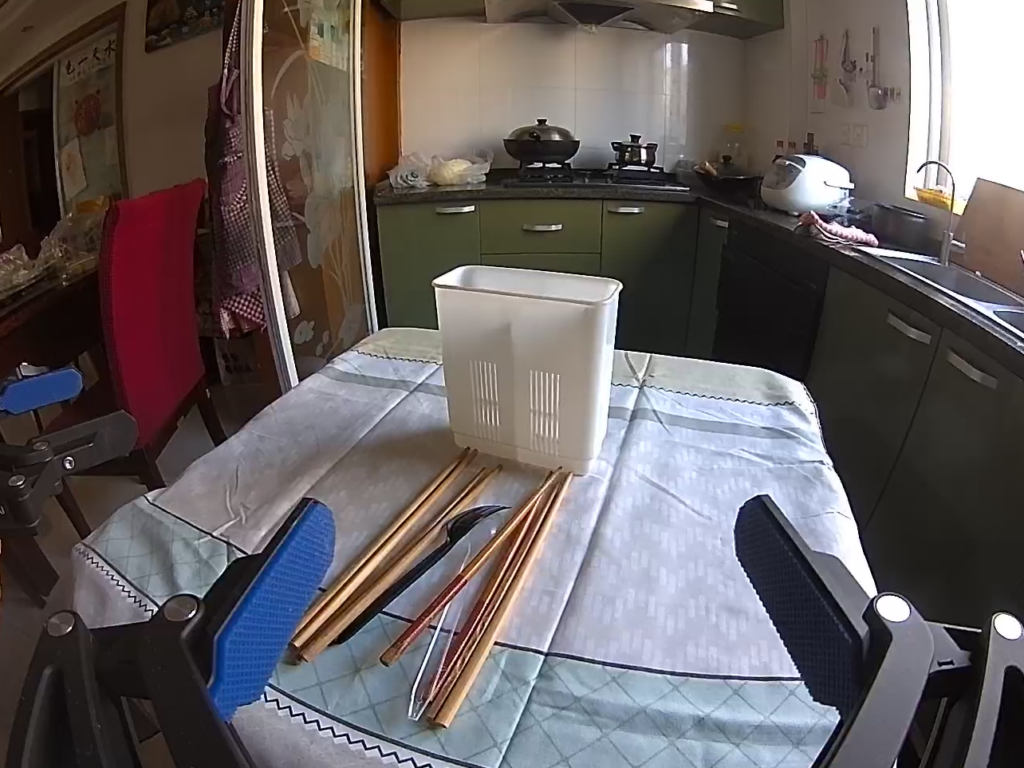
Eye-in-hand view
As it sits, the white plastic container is 15.5 cm tall.
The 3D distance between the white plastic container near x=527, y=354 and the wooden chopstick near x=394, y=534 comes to 17.0 cm.
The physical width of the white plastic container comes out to 13.8 cm.
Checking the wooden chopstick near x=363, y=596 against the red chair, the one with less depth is the wooden chopstick.
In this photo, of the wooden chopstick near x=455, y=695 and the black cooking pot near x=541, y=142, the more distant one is the black cooking pot.
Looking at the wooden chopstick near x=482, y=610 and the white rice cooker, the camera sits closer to the wooden chopstick.
